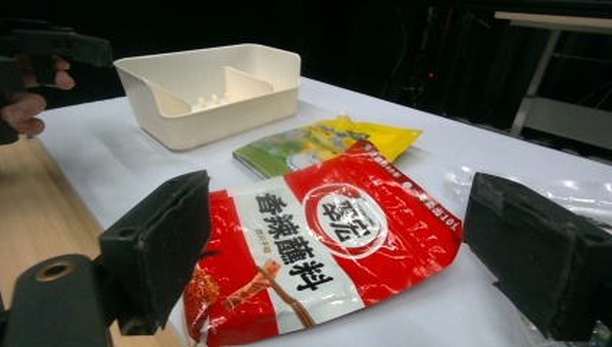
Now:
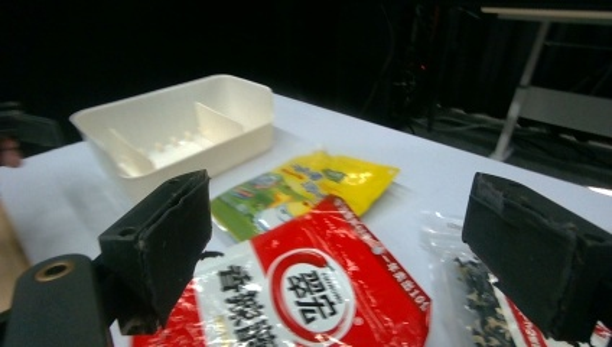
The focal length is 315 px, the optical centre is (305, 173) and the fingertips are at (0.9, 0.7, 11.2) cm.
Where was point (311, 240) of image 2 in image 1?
[342, 177]
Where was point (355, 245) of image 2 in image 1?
[386, 181]
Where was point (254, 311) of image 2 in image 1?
[291, 229]
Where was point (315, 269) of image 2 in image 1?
[348, 199]
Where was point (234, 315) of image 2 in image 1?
[273, 231]
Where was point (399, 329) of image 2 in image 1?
[430, 245]
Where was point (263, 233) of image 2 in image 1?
[296, 171]
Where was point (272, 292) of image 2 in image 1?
[307, 216]
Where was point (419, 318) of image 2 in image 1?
[449, 236]
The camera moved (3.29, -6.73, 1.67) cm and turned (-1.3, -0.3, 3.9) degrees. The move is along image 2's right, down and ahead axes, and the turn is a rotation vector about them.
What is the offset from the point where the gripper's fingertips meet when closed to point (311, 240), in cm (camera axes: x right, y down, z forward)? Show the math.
In image 1: (342, 177)
Lens distortion: small
Without the rotation = (342, 177) rotated by (1.3, 0.3, -3.9) degrees = (344, 167)
Parallax in y = 167 − 240 = -73 px
Pixels from centre = 167 − 173 = -6 px
Depth = (focal length × move down − pixels from centre × move ahead) ÷ parallax = (315 × (-6.73) − (-6) × 1.67) ÷ (-73) = (-2119.95 − (-10.02)) ÷ (-73) = -2109.93 ÷ (-73) = 28.9 cm
Right of the camera = (x − centre x) × depth ÷ focal length = (311 − 305) × 28.9 ÷ 315 = 0.6 cm
Down from the camera = (y − centre y) × depth ÷ focal length = (240 − 173) × 28.9 ÷ 315 = 6.1 cm
Offset = (right, down, depth) − fingertips = (0.6, 6.1, 28.9) − (0.9, 0.7, 11.2) = (-0.3, 5.4, 17.7) cm
Between the fingers? no
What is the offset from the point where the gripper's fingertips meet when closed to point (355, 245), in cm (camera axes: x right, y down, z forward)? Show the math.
In image 1: (386, 181)
Lens distortion: small
Without the rotation = (386, 181) rotated by (1.3, 0.3, -3.9) degrees = (388, 168)
Parallax in y = 168 − 245 = -77 px
Pixels from centre = 168 − 173 = -5 px
Depth = (focal length × move down − pixels from centre × move ahead) ÷ parallax = (315 × (-6.73) − (-5) × 1.67) ÷ (-77) = (-2119.95 − (-8.35)) ÷ (-77) = -2111.6 ÷ (-77) = 27.4 cm
Right of the camera = (x − centre x) × depth ÷ focal length = (355 − 305) × 27.4 ÷ 315 = 4.3 cm
Down from the camera = (y − centre y) × depth ÷ focal length = (245 − 173) × 27.4 ÷ 315 = 6.3 cm
Offset = (right, down, depth) − fingertips = (4.3, 6.3, 27.4) − (0.9, 0.7, 11.2) = (3.4, 5.6, 16.2) cm
Between the fingers? no
